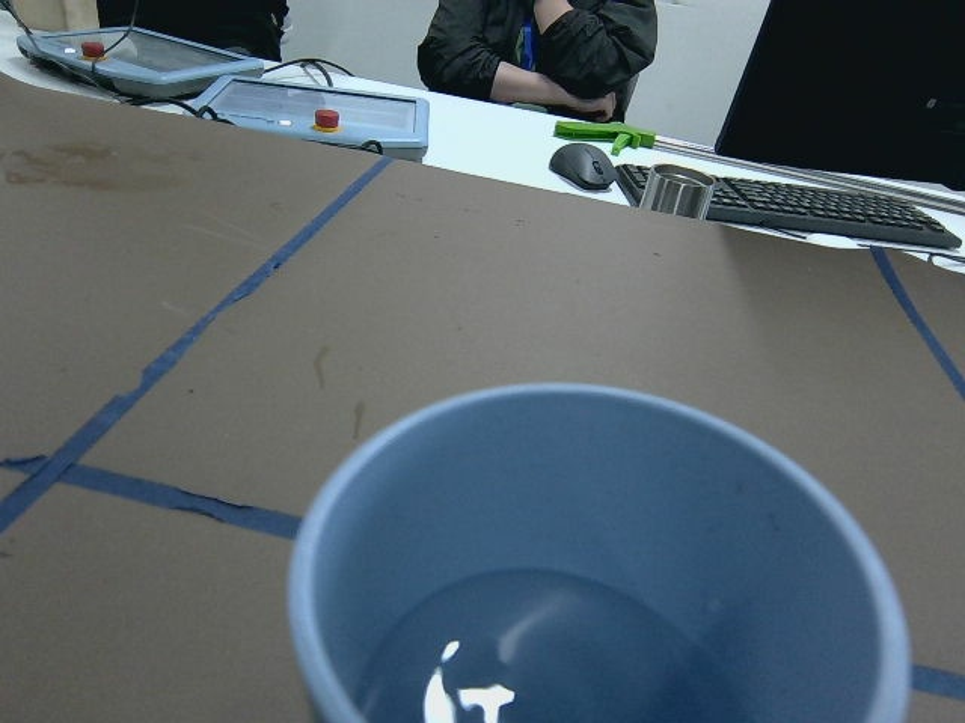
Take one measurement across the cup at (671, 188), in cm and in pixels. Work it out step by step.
Real span ≈ 5.5 cm
Endpoints: (648, 183), (711, 199)
Span in the image = √((711 − 648)² + (199 − 183)²) = 65 px
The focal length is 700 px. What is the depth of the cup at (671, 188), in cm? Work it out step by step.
Depth = focal length × real span ÷ span in the image = 700 × 5.5 ÷ 65 = 59.2 cm
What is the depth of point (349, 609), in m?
0.17
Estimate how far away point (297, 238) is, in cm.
43.4
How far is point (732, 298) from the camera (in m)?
0.45
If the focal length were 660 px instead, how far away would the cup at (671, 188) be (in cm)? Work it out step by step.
Depth = focal length × real span ÷ span in the image = 660 × 5.5 ÷ 65 = 55.8 cm
